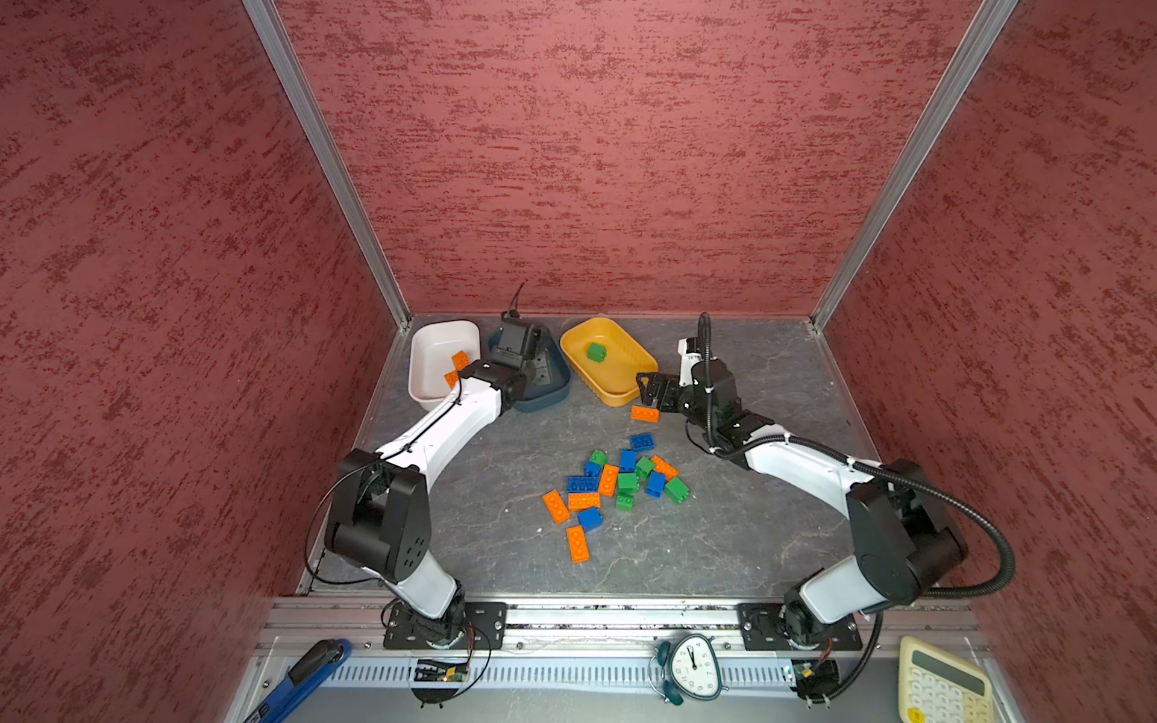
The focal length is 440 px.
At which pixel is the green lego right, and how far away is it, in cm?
(676, 488), 89.9 cm
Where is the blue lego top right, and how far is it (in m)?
(639, 442), 0.975 m
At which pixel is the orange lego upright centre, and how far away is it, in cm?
(610, 472), 94.2 cm
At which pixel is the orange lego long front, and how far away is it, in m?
(576, 541), 0.845 m
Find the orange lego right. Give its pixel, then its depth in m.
(670, 473), 0.934 m
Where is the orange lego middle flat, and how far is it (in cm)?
(577, 501), 88.7 cm
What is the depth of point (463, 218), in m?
1.03
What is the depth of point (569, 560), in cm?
82.5
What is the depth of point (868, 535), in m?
0.47
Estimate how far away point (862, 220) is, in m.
1.03
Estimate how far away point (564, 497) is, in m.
0.90
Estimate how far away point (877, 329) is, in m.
1.03
